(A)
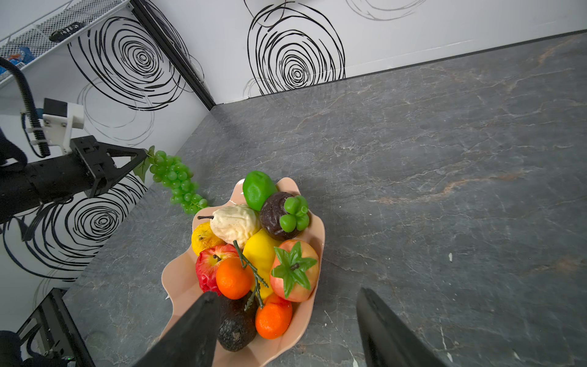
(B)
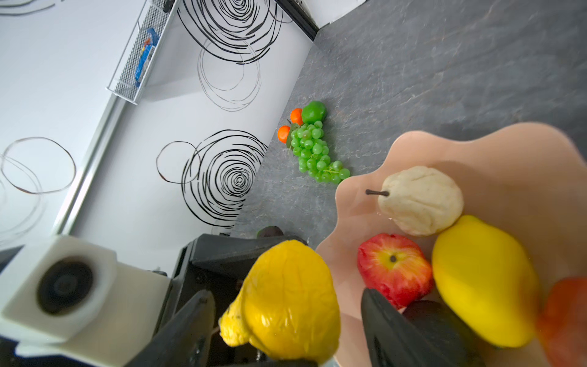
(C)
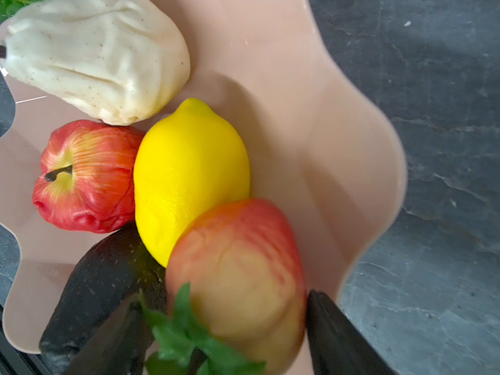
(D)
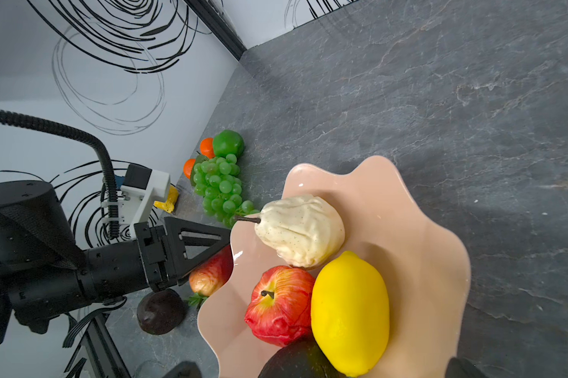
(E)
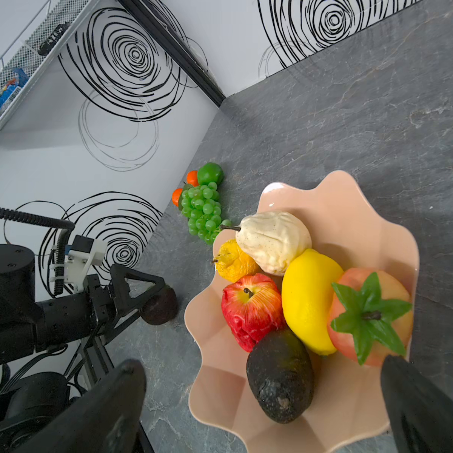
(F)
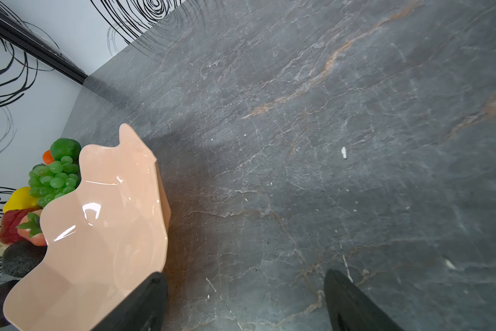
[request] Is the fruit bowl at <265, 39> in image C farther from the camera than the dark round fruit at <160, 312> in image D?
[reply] no
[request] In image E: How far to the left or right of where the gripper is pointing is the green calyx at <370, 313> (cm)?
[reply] 6.4 cm to the right
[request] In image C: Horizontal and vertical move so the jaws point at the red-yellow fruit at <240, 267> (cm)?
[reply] 0.5 cm to the right / 2.6 cm up
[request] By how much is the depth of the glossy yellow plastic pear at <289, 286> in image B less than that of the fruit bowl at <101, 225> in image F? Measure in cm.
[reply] 17.4 cm
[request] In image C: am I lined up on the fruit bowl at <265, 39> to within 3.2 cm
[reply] no
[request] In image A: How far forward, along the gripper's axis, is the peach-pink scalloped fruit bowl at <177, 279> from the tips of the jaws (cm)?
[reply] about 15.5 cm
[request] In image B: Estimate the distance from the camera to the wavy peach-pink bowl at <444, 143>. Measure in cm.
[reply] about 21.0 cm
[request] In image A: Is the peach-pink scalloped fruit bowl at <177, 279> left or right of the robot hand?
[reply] left
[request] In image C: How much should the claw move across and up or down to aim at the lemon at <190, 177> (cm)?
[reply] 1.4 cm to the left / 2.4 cm up
